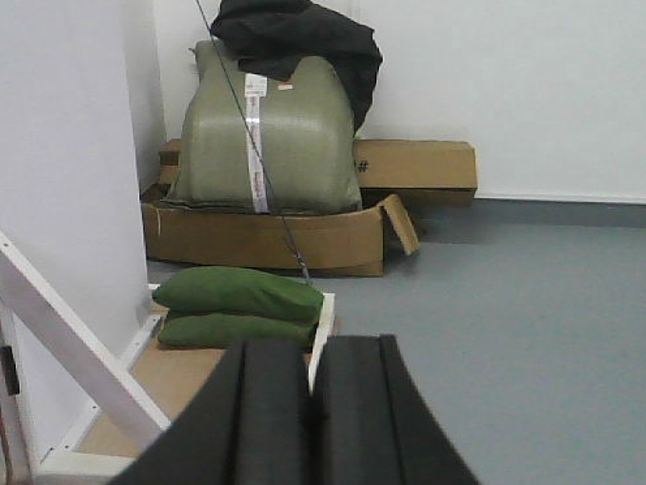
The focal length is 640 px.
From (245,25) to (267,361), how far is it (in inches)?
86.09

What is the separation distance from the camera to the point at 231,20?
217.9 centimetres

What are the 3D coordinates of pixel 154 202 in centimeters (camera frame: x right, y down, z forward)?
(-56.5, -13.3, 214.6)

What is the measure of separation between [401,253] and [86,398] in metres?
1.258

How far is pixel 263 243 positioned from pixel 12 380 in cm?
105.6

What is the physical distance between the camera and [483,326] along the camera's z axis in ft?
6.267

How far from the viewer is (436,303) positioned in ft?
6.713

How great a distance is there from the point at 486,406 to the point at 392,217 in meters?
0.770

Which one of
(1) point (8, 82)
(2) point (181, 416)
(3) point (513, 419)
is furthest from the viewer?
(3) point (513, 419)

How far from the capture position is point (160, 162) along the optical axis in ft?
8.176

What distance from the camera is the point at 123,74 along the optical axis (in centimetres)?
160.8

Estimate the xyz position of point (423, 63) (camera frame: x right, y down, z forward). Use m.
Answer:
(0.381, -0.677, 2.424)

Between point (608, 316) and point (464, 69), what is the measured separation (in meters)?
1.028

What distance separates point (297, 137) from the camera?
205.1 centimetres

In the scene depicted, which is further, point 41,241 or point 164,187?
point 164,187

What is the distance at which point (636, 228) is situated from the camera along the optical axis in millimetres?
2592

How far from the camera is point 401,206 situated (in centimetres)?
233.8

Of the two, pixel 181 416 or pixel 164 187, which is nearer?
pixel 181 416

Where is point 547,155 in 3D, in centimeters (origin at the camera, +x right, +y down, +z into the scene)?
(87.2, -33.7, 252.0)

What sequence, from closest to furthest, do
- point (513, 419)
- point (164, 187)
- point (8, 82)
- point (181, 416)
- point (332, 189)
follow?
point (181, 416)
point (8, 82)
point (513, 419)
point (332, 189)
point (164, 187)

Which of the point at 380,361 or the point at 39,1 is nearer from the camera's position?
the point at 380,361

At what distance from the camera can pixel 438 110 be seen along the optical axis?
8.173ft

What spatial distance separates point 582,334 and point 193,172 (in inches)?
49.83
